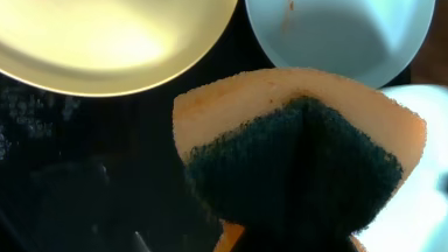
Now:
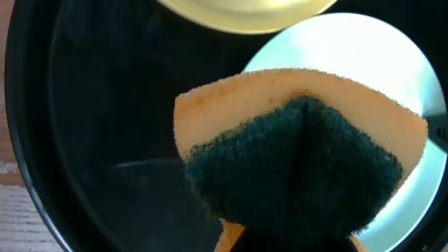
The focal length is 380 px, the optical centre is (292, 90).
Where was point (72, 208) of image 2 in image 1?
out of view
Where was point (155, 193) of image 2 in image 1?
[78, 194]
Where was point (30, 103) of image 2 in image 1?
out of view
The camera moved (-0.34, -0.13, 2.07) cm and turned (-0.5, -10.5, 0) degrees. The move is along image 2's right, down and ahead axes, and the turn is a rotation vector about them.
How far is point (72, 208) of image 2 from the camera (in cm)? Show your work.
In image 1: out of view, so can't triangulate
Estimated depth ≈ 22.7 cm
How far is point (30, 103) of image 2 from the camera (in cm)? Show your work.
In image 1: out of view, so can't triangulate
Estimated depth ≈ 21.4 cm
